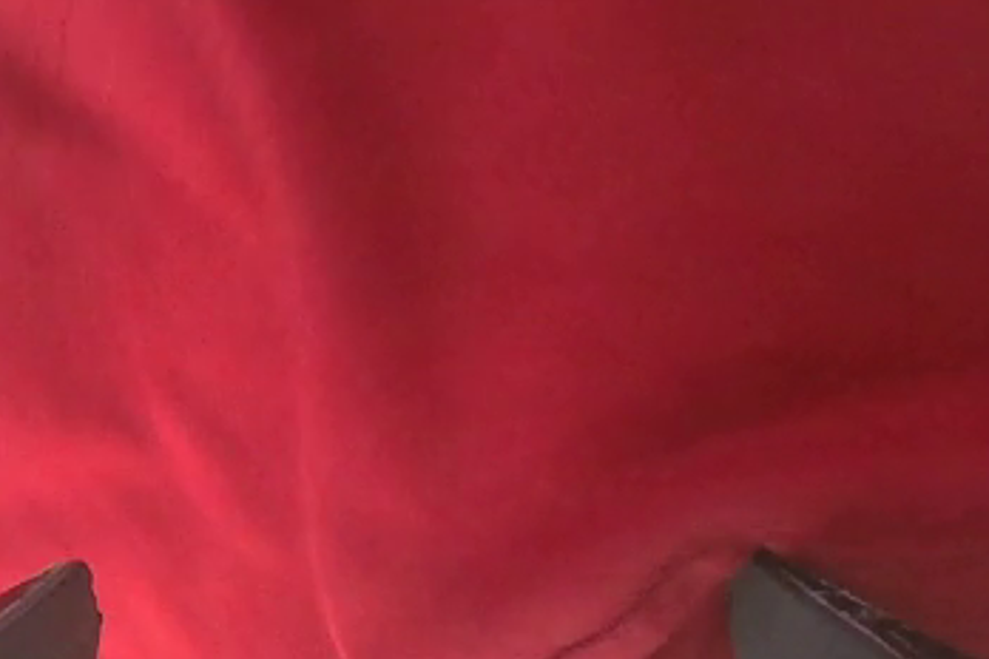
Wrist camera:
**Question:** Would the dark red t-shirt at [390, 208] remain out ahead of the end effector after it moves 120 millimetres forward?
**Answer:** no

